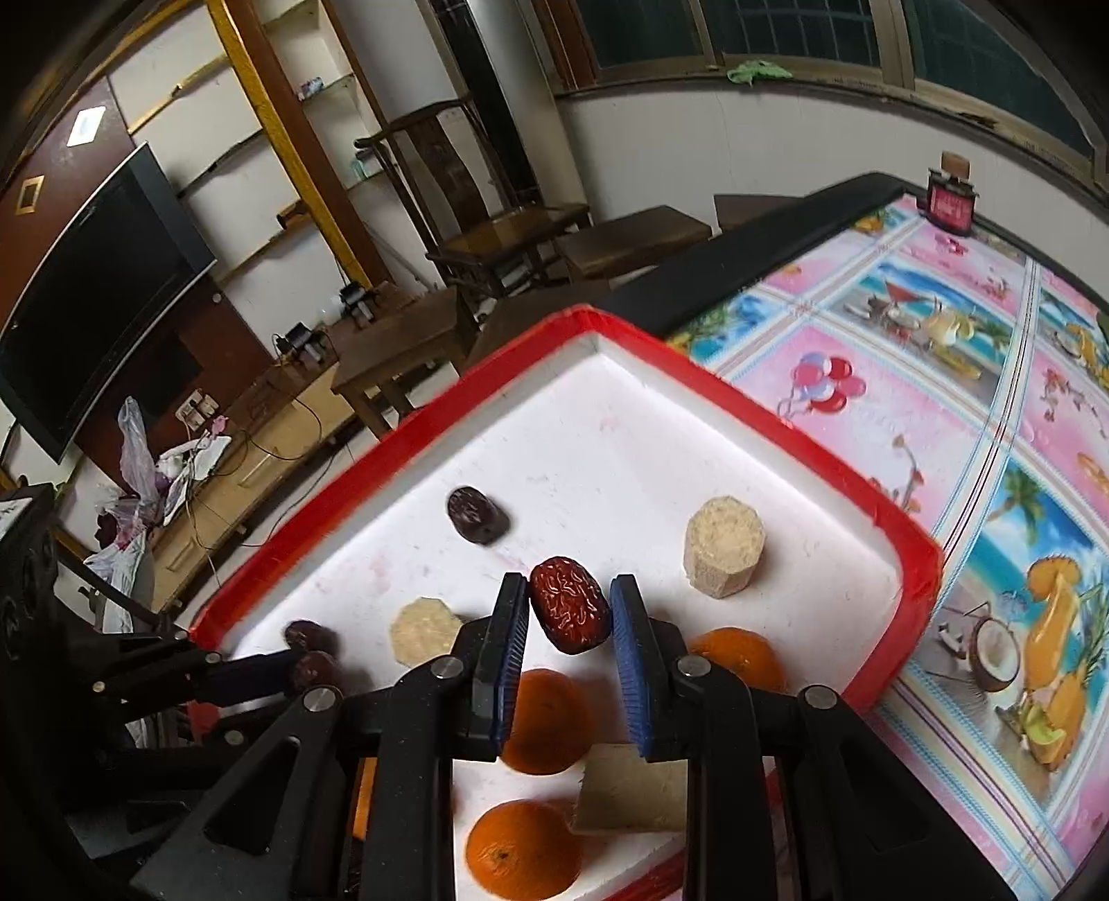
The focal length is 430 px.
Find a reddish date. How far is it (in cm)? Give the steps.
Position in the image: (568, 601)
Edges: (538, 619), (599, 589)
Size in pixels = sqrt((599 - 538)^2 + (619 - 589)^2) = 68 px
Physical size ≈ 1.9 cm
Distance from the camera = focal length * physical size / size in pixels = 430 * 1.9 / 68 = 12.0 cm
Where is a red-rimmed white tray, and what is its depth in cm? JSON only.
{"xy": [595, 433], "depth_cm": 19.7}
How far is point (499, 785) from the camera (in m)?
0.12
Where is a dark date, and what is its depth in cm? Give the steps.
Position in the image: (479, 520)
Edges: (449, 495), (499, 537)
Size in pixels = sqrt((499 - 449)^2 + (537 - 495)^2) = 65 px
Physical size ≈ 2.7 cm
Distance from the camera = focal length * physical size / size in pixels = 430 * 2.7 / 65 = 17.9 cm
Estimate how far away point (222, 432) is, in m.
1.35
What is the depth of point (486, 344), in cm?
80.6
